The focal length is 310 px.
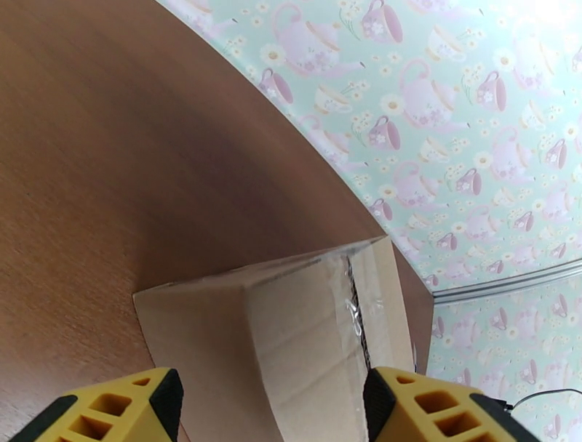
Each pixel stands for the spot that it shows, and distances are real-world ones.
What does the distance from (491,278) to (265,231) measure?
2.290 ft

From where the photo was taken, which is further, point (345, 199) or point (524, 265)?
point (524, 265)

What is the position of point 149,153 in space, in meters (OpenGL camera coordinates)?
(-0.122, 0.073, -0.271)

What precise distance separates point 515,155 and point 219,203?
0.48 metres

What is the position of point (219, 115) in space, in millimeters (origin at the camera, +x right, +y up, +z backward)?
(-67, 135, -345)

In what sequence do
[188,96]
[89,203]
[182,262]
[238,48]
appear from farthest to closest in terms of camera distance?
[238,48]
[188,96]
[182,262]
[89,203]

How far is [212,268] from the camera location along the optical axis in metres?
0.30

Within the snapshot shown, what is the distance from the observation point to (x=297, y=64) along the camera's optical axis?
15.61 inches

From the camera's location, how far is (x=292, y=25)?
1.131ft

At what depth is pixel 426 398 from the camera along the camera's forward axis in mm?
68

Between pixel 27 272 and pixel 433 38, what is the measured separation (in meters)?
0.50

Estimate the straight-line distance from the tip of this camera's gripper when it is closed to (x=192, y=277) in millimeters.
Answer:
205

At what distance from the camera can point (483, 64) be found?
0.29 meters

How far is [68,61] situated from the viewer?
0.21 m

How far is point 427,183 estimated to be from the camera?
507 millimetres

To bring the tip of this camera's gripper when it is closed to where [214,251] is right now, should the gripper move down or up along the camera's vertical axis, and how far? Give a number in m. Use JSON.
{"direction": "up", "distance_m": 0.026}

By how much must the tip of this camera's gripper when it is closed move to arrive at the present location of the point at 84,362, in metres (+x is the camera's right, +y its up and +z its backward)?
(-0.153, -0.057, -0.097)

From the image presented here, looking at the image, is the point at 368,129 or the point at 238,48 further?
the point at 368,129

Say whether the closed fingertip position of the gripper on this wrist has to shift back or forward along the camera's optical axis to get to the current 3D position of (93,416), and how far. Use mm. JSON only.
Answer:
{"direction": "back", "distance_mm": 35}

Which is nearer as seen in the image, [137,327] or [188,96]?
[137,327]

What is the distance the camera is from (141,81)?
0.903 feet

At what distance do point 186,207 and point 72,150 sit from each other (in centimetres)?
12.7

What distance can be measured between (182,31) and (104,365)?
1.288 ft

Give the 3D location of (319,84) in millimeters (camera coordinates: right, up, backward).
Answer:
(65, 215, -417)

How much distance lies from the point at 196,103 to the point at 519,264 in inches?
31.87

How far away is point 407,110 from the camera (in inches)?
15.96

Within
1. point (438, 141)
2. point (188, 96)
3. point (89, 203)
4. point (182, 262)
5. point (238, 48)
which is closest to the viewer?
point (89, 203)
